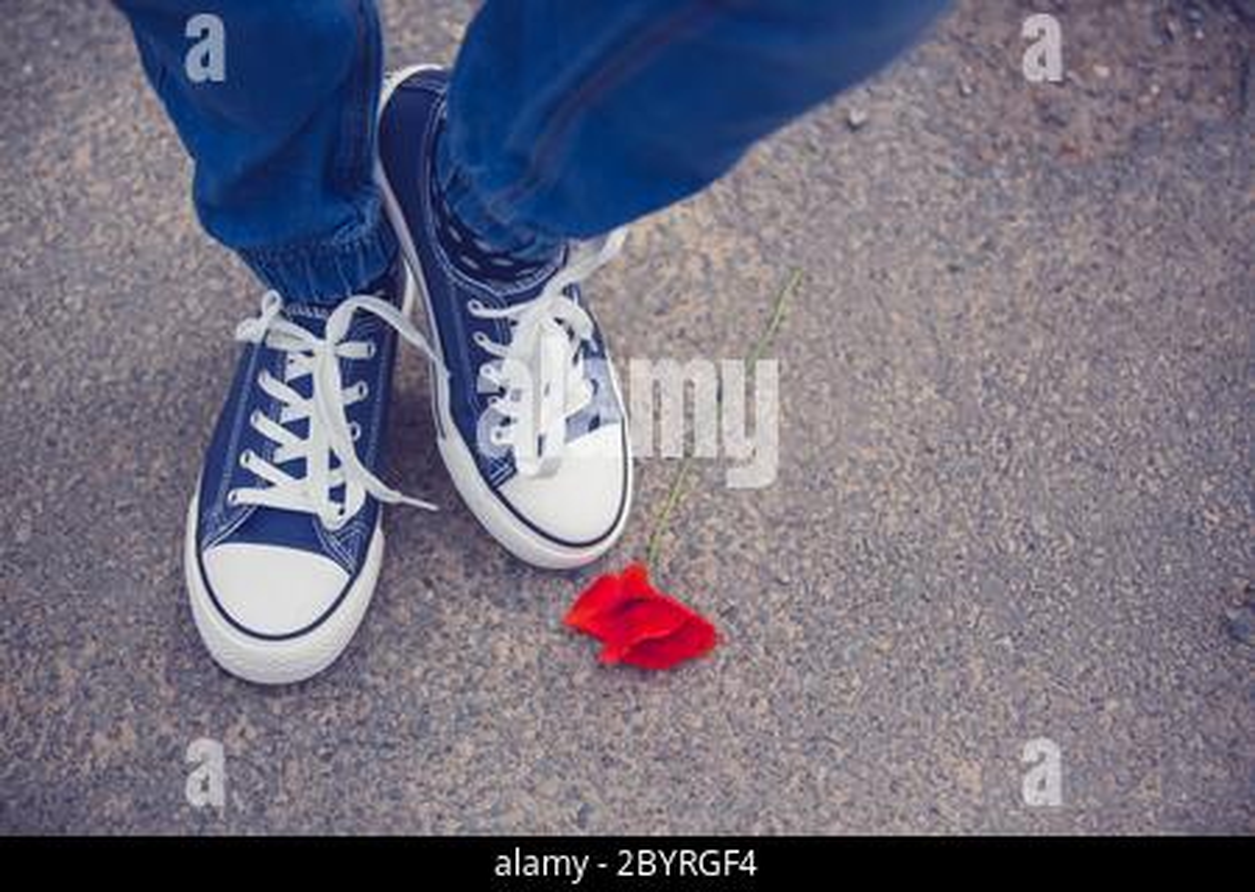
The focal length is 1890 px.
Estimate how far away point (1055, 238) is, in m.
1.065
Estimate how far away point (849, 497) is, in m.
0.988
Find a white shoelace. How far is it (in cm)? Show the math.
Pixel: (542, 363)
Opposite edges: (520, 472), (575, 246)
Size in the image = sqrt((575 - 520)**2 + (472 - 246)**2) = 233 px
Actual size ~ 11.4 cm
Distance = focal length * actual size / size in the image = 1890 * 11.4 / 233 = 92.5 cm
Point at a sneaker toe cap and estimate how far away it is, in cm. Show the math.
Pixel: (271, 586)
Opposite edges: (204, 572), (338, 595)
Size in the image = sqrt((338 - 204)**2 + (595 - 572)**2) = 136 px
Actual size ~ 6.5 cm
Distance = focal length * actual size / size in the image = 1890 * 6.5 / 136 = 90.3 cm
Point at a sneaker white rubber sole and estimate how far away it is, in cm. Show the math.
Pixel: (450, 433)
Opposite edges: (383, 87), (545, 567)
Size in the image = sqrt((545 - 383)**2 + (567 - 87)**2) = 507 px
Actual size ~ 25.2 cm
Distance = focal length * actual size / size in the image = 1890 * 25.2 / 507 = 93.9 cm
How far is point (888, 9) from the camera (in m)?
0.647
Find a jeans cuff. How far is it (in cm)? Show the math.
Pixel: (327, 263)
Opposite edges: (257, 277), (394, 249)
Size in the image = sqrt((394 - 257)**2 + (277 - 249)**2) = 140 px
Actual size ~ 6.5 cm
Distance = focal length * actual size / size in the image = 1890 * 6.5 / 140 = 87.8 cm
